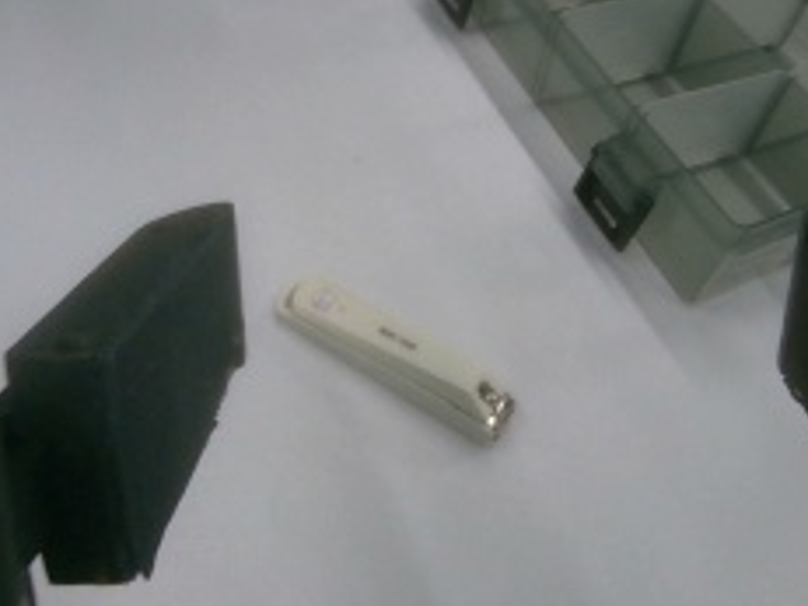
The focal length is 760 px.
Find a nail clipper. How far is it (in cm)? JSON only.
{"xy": [397, 359], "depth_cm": 19.7}
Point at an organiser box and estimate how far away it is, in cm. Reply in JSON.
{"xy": [757, 61], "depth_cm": 26.1}
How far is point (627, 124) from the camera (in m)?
0.232
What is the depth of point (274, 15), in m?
0.300
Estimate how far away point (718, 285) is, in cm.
23.0
